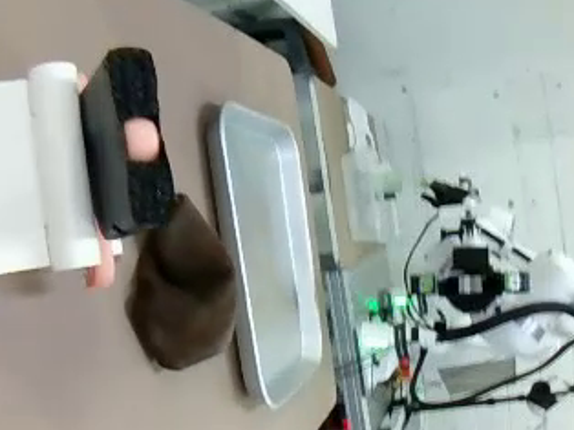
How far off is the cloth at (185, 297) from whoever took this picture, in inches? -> Around 21.7 inches.
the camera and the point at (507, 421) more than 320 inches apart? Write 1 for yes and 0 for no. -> 0
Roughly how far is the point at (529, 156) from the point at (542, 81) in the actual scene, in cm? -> Roughly 41.0 centimeters.
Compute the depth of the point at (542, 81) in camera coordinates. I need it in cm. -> Maybe 331.8 centimeters.
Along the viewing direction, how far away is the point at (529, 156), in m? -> Looks like 3.356 meters.
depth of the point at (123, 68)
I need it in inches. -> 11.0 inches, roughly.
